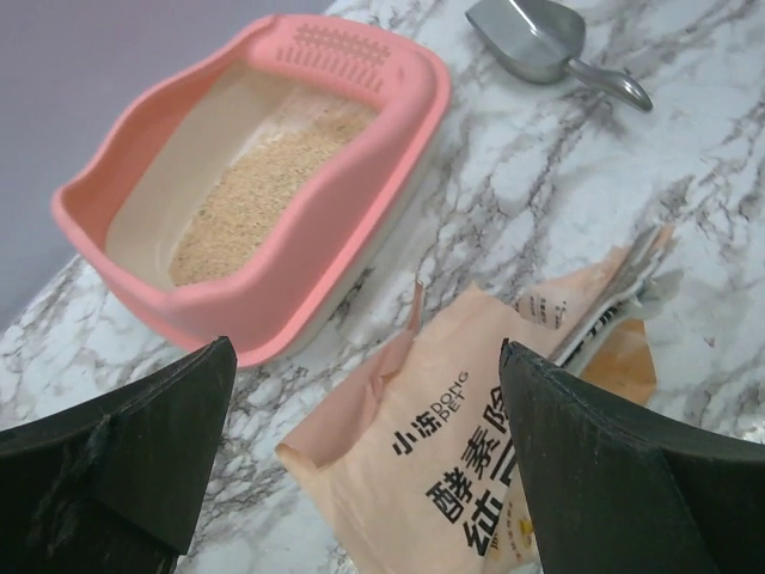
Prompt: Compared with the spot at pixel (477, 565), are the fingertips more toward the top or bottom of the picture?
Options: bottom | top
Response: top

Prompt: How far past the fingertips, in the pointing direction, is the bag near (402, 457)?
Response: 0.9 cm

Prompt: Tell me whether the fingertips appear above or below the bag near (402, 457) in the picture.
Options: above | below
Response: above

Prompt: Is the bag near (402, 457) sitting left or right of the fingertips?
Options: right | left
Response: right

